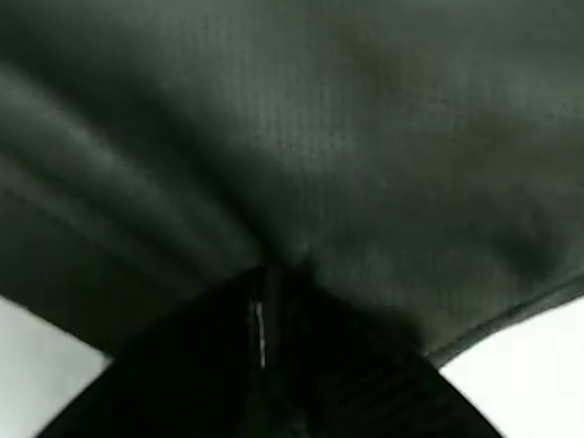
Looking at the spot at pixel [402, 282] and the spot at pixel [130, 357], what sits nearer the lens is the spot at pixel [130, 357].
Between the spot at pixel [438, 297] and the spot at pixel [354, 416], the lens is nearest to the spot at pixel [354, 416].
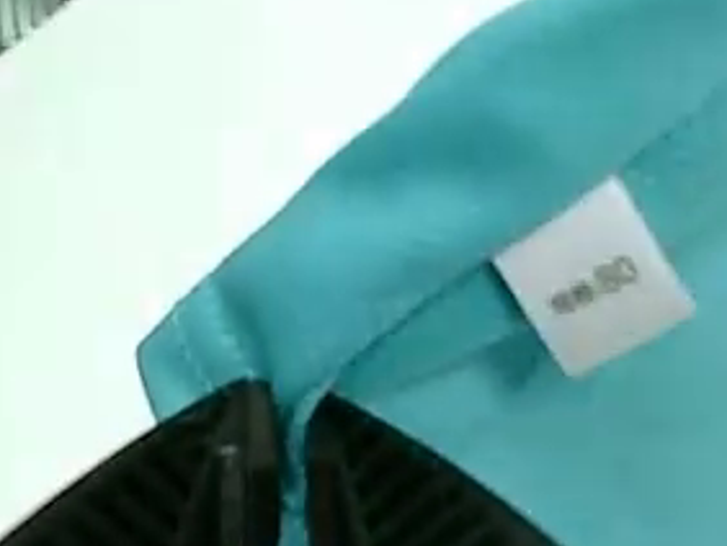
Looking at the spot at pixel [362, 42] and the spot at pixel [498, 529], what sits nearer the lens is the spot at pixel [498, 529].
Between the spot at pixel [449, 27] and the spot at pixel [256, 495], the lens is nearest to the spot at pixel [256, 495].
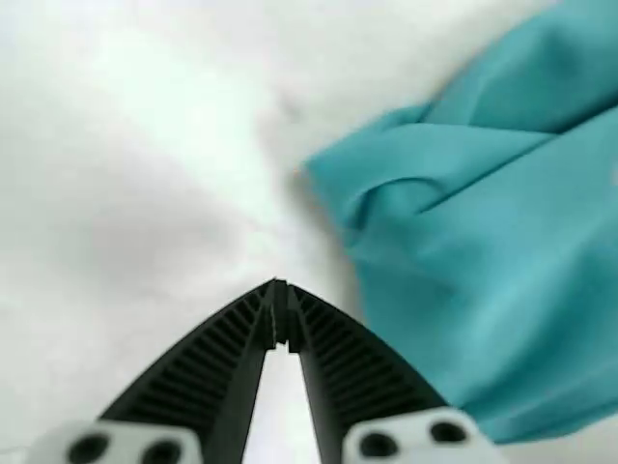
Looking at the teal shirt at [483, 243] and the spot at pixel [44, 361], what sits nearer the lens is the teal shirt at [483, 243].
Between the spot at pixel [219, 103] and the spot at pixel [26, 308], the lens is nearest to the spot at pixel [219, 103].
